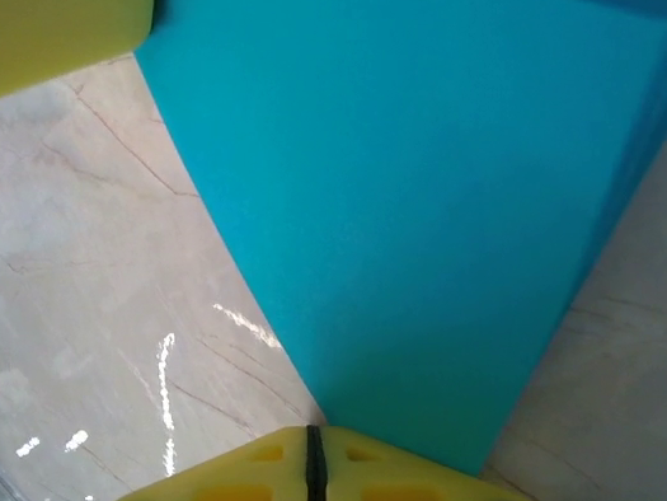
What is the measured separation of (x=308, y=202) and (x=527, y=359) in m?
0.036

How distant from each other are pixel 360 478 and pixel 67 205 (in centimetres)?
8.9

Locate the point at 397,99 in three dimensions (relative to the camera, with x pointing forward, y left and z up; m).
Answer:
(0.059, -0.007, 0.018)

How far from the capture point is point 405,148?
2.39 inches

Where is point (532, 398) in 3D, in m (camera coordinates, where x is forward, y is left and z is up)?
(0.064, -0.026, -0.019)

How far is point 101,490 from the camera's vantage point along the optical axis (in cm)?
17.0

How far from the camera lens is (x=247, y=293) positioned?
0.290 ft

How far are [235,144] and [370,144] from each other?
0.95 inches

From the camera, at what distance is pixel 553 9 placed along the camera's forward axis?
47 millimetres

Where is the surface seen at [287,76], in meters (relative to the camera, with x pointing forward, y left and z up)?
(0.067, 0.006, 0.023)

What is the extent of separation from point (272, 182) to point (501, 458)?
5.2cm

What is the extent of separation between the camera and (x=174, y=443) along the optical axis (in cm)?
12.5

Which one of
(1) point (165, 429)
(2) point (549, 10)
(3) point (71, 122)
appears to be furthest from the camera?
(1) point (165, 429)

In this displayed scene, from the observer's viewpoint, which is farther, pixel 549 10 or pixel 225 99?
pixel 225 99

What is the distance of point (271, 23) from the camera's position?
0.214 feet

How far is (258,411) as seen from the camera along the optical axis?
0.325 feet

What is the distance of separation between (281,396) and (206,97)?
55 millimetres

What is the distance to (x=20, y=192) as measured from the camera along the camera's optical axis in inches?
4.90

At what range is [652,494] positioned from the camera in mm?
60

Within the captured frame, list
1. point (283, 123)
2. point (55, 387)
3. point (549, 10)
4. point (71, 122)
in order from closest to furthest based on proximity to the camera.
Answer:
point (549, 10), point (283, 123), point (71, 122), point (55, 387)

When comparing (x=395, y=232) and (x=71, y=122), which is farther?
(x=71, y=122)

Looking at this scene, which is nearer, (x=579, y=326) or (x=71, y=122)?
(x=579, y=326)

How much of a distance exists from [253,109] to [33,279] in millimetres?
104
